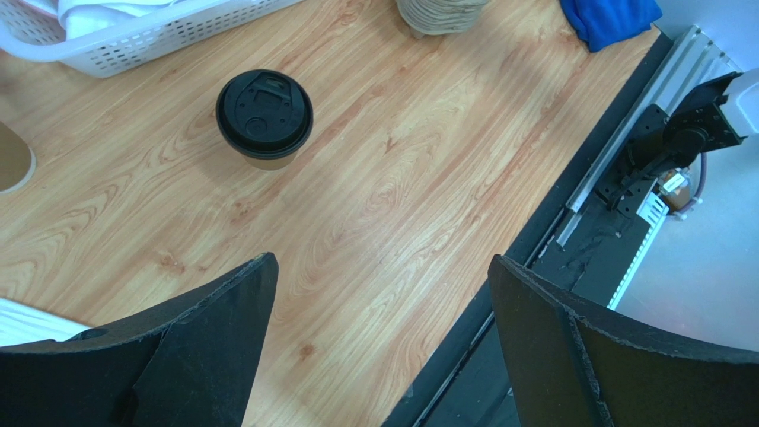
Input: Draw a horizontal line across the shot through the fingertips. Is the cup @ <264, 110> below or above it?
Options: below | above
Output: above
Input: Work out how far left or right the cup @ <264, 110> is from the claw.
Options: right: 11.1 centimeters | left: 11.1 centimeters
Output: left: 11.1 centimeters
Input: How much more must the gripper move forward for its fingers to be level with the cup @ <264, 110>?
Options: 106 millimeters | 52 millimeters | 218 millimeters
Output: 218 millimeters
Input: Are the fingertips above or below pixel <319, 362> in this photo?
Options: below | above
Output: above
